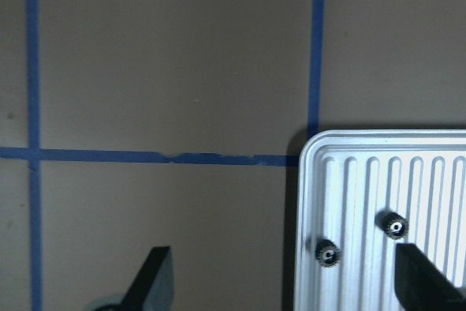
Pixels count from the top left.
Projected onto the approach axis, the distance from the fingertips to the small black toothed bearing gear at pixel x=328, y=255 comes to 16.2 centimeters.
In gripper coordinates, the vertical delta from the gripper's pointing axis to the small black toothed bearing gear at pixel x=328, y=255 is 8.1 centimeters down.
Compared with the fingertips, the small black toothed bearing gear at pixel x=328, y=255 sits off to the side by 5.5 centimeters to the right.
